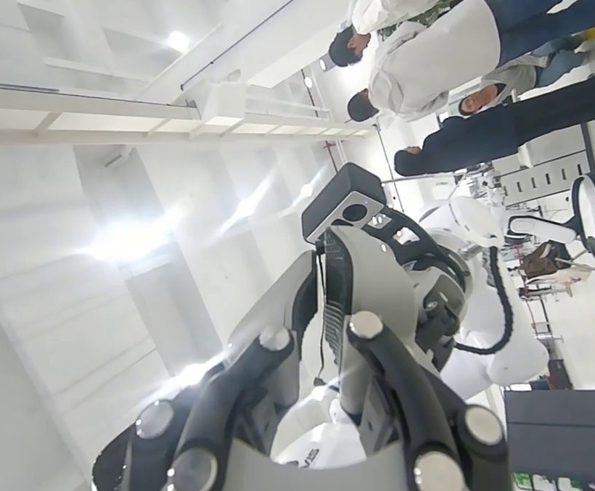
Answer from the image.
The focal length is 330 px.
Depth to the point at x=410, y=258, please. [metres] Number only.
0.28
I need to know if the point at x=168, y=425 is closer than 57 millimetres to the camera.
No
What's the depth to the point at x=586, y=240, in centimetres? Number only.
255
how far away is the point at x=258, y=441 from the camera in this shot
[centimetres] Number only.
8
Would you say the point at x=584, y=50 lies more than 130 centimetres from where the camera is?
Yes
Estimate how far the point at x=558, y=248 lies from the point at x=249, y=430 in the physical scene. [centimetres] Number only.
461
